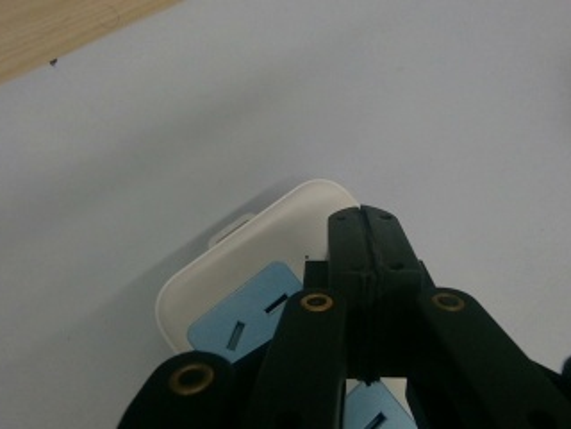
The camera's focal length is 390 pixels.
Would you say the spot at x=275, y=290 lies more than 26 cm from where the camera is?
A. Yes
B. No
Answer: B. No
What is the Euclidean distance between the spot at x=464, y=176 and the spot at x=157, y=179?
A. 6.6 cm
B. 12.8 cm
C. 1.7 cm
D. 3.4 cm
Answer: B. 12.8 cm
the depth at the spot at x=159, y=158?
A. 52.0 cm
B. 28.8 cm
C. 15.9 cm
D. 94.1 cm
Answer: C. 15.9 cm
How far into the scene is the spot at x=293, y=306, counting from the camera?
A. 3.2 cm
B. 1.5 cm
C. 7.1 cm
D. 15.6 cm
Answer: C. 7.1 cm
